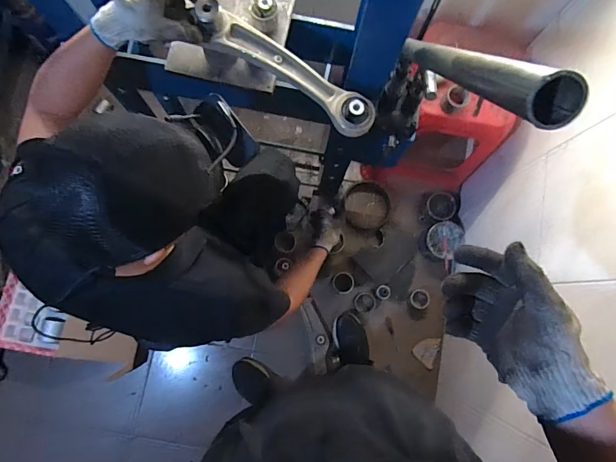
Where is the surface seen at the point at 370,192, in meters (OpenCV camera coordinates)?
(0.213, -0.132, 1.320)

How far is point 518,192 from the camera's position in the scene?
3.267 feet

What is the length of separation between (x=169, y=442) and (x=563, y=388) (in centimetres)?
125.1

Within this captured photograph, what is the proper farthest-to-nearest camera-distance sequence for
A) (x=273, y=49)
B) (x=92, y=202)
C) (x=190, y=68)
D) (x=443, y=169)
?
(x=443, y=169)
(x=190, y=68)
(x=273, y=49)
(x=92, y=202)

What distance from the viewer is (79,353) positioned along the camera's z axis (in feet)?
3.811

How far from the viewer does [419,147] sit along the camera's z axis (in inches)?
50.85

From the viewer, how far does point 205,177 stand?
1.614 ft

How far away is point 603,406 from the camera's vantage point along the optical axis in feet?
1.028

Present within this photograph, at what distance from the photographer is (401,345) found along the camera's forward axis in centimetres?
123.9

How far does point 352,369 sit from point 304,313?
714mm

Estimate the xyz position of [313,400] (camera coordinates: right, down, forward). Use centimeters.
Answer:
(0.7, 19.6, 44.4)

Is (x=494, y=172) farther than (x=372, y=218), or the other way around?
(x=372, y=218)

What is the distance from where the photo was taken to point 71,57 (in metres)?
0.624

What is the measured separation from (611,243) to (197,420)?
1.187 m

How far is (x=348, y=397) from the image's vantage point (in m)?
0.459

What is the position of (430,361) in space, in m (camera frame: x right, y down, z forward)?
(0.389, 0.414, 1.222)

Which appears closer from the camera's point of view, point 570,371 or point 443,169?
point 570,371

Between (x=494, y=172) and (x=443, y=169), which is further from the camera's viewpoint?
(x=443, y=169)

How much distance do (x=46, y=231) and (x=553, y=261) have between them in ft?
2.886

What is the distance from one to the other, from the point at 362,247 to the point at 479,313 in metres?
0.899

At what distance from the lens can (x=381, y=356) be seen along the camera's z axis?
3.998 ft

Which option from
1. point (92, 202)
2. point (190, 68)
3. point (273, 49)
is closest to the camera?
point (92, 202)

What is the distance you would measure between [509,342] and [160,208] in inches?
15.42
